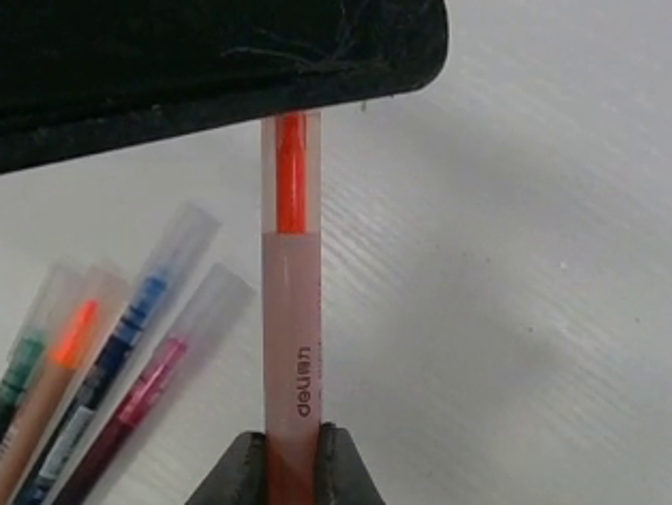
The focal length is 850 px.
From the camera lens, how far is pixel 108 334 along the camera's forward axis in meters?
0.31

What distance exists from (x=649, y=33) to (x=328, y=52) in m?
0.21

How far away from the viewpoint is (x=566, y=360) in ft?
0.86

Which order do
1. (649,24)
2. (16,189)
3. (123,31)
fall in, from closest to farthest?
(123,31) < (649,24) < (16,189)

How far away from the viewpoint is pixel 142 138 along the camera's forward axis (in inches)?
3.82

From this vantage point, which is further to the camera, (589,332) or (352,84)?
(589,332)

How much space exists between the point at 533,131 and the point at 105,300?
16.4 cm

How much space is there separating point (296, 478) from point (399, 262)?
0.17 metres

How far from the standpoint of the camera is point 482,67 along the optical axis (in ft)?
0.97

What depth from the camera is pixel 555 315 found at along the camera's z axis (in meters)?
0.27

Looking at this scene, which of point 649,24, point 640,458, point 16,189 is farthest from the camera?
point 16,189

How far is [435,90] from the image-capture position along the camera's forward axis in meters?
0.30

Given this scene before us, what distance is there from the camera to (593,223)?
0.27 m

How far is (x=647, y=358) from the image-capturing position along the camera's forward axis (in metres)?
0.26

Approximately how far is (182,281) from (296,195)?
17.5 centimetres

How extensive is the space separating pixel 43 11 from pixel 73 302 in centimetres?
24.1

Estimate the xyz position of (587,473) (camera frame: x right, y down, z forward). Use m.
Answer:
(0.076, 0.067, 0.251)

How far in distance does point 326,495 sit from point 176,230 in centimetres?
21.9

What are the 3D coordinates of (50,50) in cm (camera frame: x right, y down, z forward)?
(-3.0, -2.1, 9.1)

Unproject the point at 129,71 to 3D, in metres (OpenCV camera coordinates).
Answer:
(-0.023, -0.020, 0.096)

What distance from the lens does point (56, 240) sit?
1.079ft

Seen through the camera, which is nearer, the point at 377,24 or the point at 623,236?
the point at 377,24

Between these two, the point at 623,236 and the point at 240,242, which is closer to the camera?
the point at 623,236
